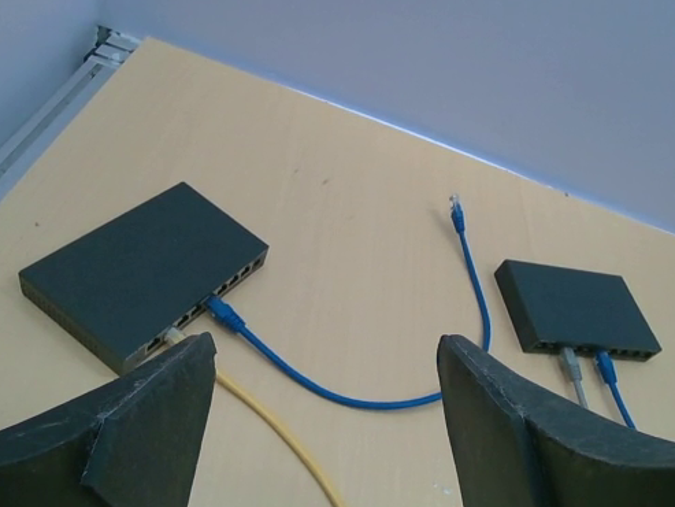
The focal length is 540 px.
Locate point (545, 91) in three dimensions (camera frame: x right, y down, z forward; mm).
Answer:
(252, -196, 653)

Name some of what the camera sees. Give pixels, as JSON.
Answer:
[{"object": "yellow cable", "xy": [303, 456]}]

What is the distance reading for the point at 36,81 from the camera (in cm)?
53.3

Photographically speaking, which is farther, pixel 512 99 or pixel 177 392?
pixel 512 99

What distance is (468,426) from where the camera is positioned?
111 mm

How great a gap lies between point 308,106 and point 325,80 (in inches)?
1.71

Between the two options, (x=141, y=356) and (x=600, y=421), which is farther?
(x=141, y=356)

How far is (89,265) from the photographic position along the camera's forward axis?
15.29 inches

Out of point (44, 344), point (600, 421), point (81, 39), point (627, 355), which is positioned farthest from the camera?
point (81, 39)

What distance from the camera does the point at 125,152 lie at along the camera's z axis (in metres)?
0.509

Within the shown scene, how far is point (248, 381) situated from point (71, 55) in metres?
0.427

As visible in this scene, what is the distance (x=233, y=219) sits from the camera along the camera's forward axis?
46.3 cm

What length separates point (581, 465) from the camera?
2.32 inches

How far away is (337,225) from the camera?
1.757 ft

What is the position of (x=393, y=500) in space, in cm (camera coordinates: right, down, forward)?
(3.9, 17.3, 36.4)

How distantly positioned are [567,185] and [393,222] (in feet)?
1.045

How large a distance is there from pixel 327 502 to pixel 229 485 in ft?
0.219

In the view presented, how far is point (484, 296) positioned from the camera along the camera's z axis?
53.5cm
